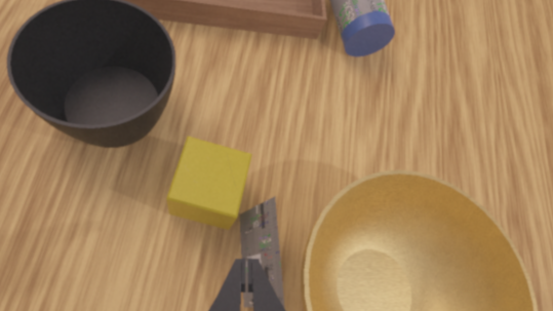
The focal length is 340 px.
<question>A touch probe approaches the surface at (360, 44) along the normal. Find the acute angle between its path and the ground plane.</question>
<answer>0°</answer>
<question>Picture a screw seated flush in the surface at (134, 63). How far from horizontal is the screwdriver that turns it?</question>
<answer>18°</answer>
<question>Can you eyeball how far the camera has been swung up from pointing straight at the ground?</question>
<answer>27°</answer>
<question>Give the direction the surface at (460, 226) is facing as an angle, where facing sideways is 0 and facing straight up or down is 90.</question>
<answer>20°</answer>
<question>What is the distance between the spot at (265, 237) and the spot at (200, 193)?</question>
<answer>58 mm</answer>
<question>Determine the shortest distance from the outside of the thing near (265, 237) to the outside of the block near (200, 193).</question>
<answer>6 mm</answer>
